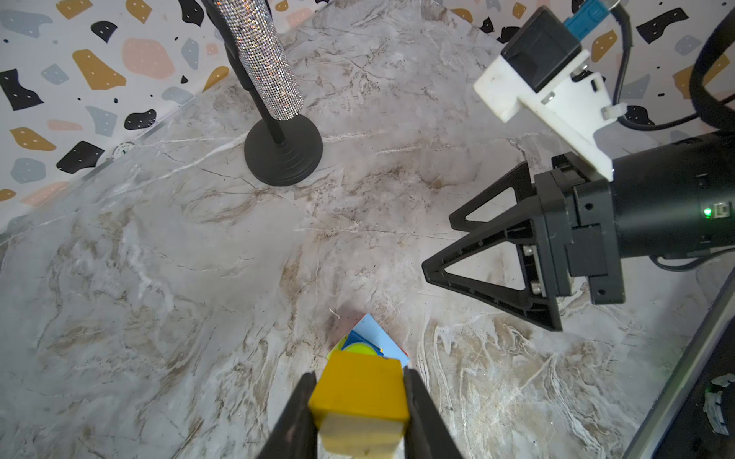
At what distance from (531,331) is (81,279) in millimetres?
575

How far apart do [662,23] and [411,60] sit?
0.33 meters

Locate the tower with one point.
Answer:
(378, 341)

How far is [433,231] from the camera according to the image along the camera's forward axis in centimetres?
34.4

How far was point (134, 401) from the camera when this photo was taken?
0.30 meters

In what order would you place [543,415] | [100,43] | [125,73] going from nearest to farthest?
1. [543,415]
2. [100,43]
3. [125,73]

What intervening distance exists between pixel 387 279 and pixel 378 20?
17.39 inches

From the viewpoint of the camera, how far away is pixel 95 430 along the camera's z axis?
0.948ft

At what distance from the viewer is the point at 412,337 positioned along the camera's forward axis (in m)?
0.31

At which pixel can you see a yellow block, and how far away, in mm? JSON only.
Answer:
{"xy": [360, 387], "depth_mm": 83}

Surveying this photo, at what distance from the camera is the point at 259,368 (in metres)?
0.30

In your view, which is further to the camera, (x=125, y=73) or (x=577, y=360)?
(x=125, y=73)

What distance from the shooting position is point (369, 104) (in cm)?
41.1

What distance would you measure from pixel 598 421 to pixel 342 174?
40.3 centimetres

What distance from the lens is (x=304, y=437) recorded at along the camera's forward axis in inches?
2.76

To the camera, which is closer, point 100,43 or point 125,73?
point 100,43

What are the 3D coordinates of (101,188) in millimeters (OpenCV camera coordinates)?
(-388, -74, 383)

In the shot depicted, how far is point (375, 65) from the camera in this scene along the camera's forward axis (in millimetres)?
435

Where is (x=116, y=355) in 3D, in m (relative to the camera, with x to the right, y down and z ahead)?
(-0.298, 0.128, 0.312)
